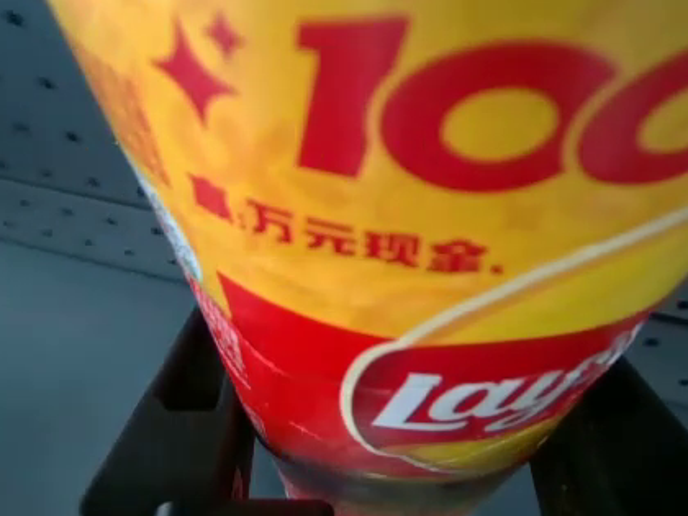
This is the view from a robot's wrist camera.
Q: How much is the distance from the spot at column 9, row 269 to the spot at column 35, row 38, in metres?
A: Around 0.193m, point to point.
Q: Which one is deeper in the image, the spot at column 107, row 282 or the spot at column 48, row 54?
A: The spot at column 107, row 282 lies farther out.
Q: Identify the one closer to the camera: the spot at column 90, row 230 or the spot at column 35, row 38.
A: the spot at column 35, row 38
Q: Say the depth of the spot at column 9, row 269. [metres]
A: Its depth is about 0.322m.
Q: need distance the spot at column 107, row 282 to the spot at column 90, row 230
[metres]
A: They're about 0.045m apart.
